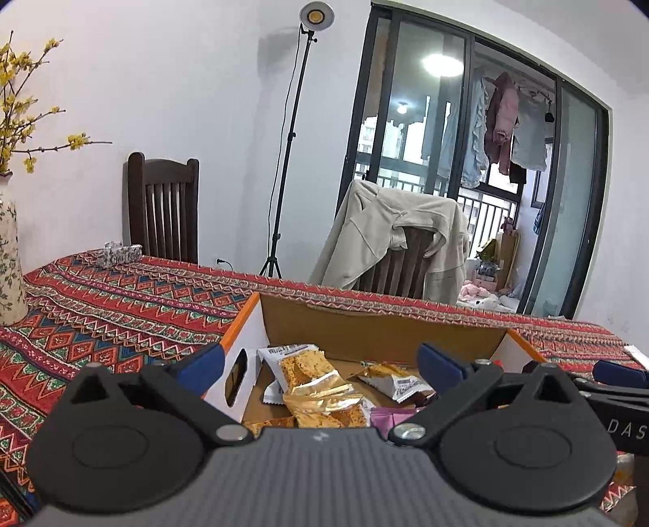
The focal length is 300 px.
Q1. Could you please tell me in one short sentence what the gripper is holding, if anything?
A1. The gripper does not appear to be holding anything.

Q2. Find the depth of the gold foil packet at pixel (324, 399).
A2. Roughly 23 cm

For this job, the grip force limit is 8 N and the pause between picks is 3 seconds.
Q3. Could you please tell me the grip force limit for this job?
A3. The grip force limit is 8 N.

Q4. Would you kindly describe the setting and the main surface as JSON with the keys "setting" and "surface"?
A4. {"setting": "indoor room with sliding glass doors", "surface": "table covered with a patterned red cloth"}

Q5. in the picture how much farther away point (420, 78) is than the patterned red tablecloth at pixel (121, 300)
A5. Roughly 131 cm

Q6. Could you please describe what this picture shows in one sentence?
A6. A black gripper faces an open cardboard box of snack-like packets on a table with a patterned red cloth, with chairs, a floor lamp and sliding glass doors with clothes hanging beyond them in the background.

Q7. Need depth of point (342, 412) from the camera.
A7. Roughly 21 cm

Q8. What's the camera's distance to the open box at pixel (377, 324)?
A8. Roughly 34 cm

